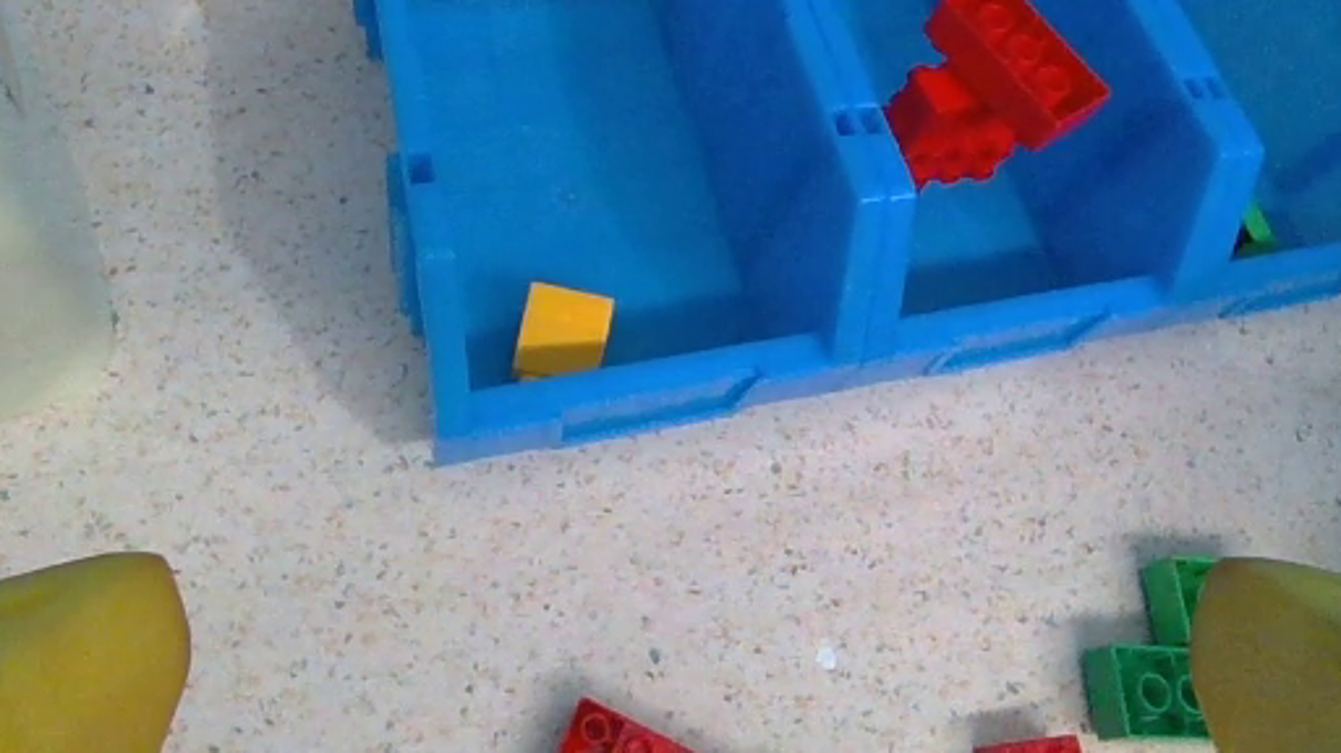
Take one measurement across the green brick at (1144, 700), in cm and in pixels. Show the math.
Actual size ≈ 3.0 cm
Edge pixels: (1144, 647), (1144, 736)
Size in the image = 736 − 647 = 89 px
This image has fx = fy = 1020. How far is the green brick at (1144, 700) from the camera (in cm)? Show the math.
Distance from the camera = focal length × actual size ÷ size in the image = 1020 × 3.0 ÷ 89 = 34.4 cm
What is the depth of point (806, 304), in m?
0.378
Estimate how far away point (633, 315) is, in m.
0.416
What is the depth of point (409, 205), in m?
0.304
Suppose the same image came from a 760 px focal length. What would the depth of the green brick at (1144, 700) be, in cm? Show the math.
Distance from the camera = focal length × actual size ÷ size in the image = 760 × 3.0 ÷ 89 = 25.6 cm
